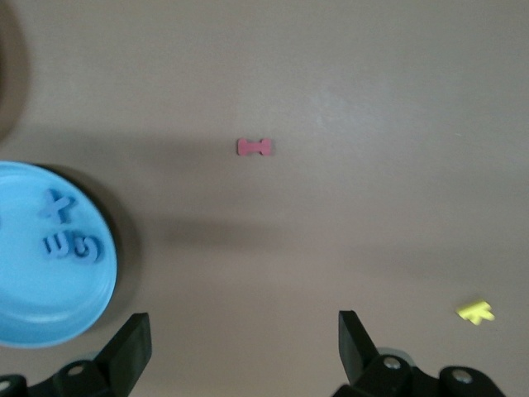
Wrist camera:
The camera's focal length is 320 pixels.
Question: Relative to my gripper, is the round blue plastic plate located at column 58, row 248 on the left or the right?
Answer: Left, as far as I can tell.

Question: Would the hand remain short of the round blue plastic plate located at column 58, row 248 following a 200 millimeters forward move along its axis?
Answer: No.

